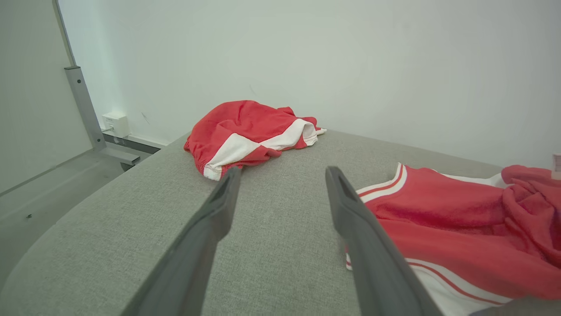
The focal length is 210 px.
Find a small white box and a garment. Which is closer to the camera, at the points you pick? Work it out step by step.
Small white box: pixel (115, 122), depth ≈ 84.0 cm
Garment: pixel (271, 135), depth ≈ 37.3 cm
Comparison: 37.3 < 84.0
Closer: garment
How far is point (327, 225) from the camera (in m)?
0.246
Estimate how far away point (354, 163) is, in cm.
36.1
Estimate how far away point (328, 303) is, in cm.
18.6
